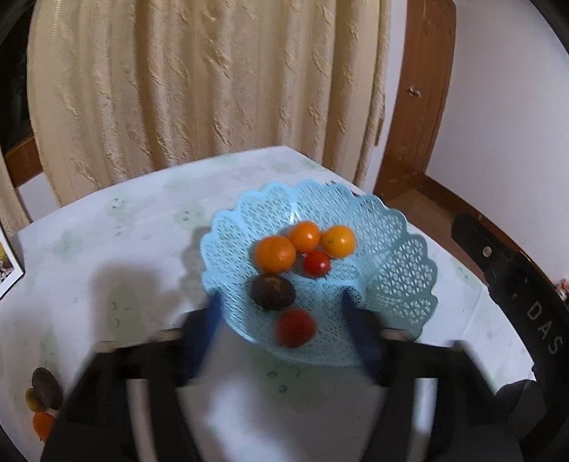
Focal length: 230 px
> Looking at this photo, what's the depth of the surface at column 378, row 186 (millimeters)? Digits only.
1562
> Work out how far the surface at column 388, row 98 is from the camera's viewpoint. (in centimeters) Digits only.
105.6
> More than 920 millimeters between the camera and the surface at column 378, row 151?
Yep
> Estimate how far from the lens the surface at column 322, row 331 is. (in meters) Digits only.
0.183
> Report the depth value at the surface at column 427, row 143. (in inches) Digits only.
67.8
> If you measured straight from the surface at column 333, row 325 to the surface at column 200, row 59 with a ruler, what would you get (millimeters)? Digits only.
648
